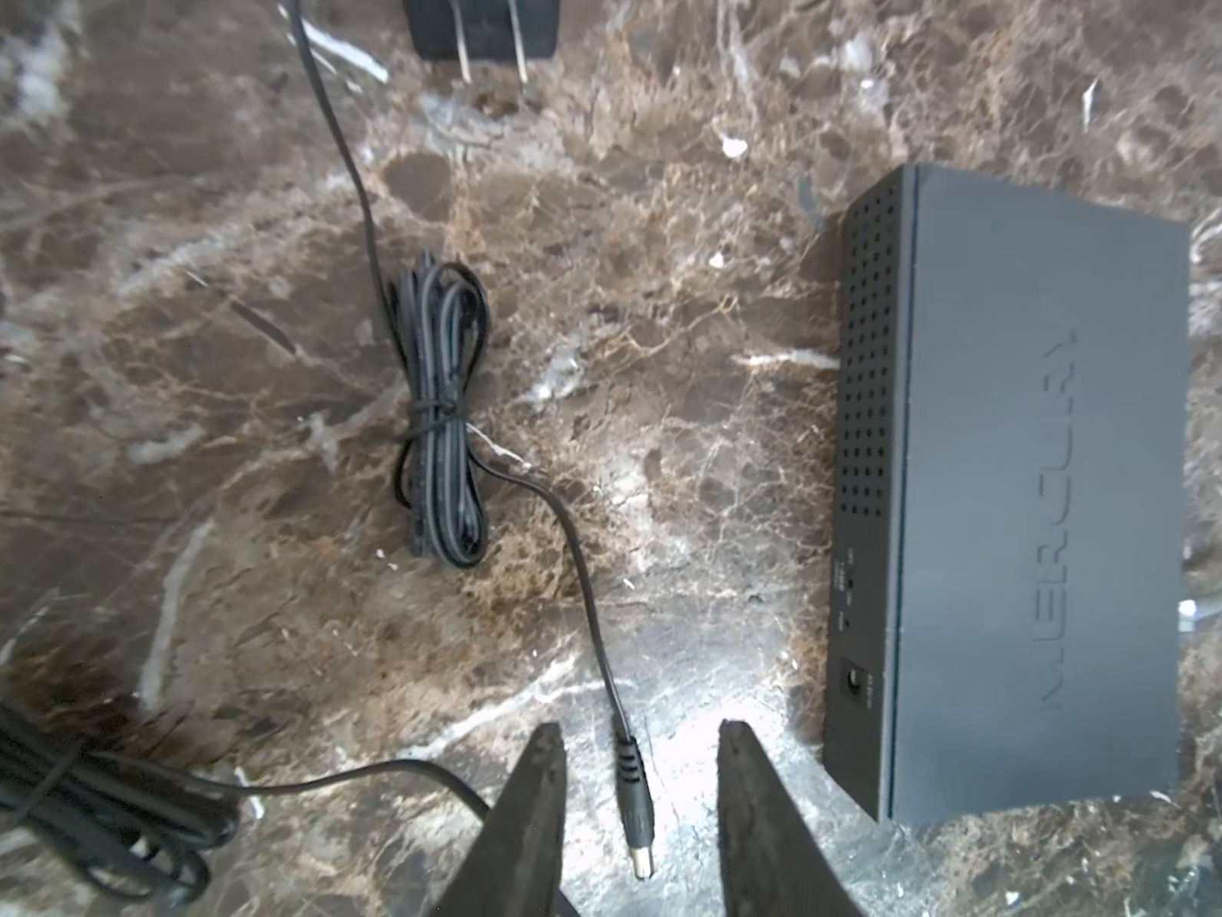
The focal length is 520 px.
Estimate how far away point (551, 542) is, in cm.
13.6
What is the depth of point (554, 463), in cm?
13.6
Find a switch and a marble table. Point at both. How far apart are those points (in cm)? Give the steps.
Switch: at (1028, 491), depth ≈ 14.0 cm
Marble table: at (153, 358), depth ≈ 11.6 cm
Gap across the image ≈ 21.8 cm
Depth gap = 14.0 − 11.6 = 2.4 cm
Straight-line distance = √(gap across the image² + depth gap²) = √(21.8² + 2.4²) = 21.9 cm
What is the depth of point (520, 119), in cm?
13.4
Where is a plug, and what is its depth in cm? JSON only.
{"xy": [632, 793], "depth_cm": 13.4}
